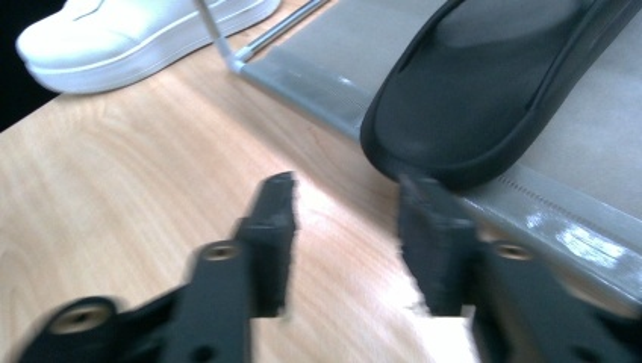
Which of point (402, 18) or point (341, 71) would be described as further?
point (402, 18)

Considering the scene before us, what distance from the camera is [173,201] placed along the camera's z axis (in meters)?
0.238

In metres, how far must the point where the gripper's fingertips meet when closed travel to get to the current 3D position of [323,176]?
0.109

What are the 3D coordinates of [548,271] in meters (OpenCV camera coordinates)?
(0.044, 0.017, 0.063)

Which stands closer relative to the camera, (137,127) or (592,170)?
(592,170)

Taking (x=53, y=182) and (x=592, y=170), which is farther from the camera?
(x=53, y=182)

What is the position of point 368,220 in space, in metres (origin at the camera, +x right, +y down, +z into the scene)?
(0.029, 0.023, 0.196)

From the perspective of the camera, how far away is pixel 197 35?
33.8 centimetres

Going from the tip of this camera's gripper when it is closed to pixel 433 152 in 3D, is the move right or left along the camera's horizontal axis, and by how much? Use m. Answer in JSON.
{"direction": "right", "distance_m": 0.049}

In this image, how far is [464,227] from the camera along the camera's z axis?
0.236ft

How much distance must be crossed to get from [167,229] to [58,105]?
0.805ft

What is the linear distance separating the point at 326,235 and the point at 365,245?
0.080 ft

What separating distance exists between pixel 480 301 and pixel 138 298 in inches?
7.93

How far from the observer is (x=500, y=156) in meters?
0.161

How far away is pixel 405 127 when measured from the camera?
0.181 m

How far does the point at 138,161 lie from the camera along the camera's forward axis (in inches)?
10.70

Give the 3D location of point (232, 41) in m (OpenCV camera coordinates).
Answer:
(-0.091, -0.145, 0.341)

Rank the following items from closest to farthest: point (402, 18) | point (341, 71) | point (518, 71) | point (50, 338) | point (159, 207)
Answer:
point (50, 338) → point (518, 71) → point (159, 207) → point (341, 71) → point (402, 18)

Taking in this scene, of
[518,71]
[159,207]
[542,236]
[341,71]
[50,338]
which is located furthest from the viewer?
[341,71]

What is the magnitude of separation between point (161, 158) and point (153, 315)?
0.230 meters

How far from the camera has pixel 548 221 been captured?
0.546 feet

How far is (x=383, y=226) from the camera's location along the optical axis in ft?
0.627

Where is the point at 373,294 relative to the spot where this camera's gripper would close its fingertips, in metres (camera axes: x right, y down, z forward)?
(0.019, 0.053, 0.059)

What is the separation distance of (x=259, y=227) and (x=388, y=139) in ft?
0.400

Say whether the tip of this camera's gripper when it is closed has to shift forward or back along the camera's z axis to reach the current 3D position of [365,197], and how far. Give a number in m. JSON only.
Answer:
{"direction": "forward", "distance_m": 0.092}

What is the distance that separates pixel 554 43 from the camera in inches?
7.37
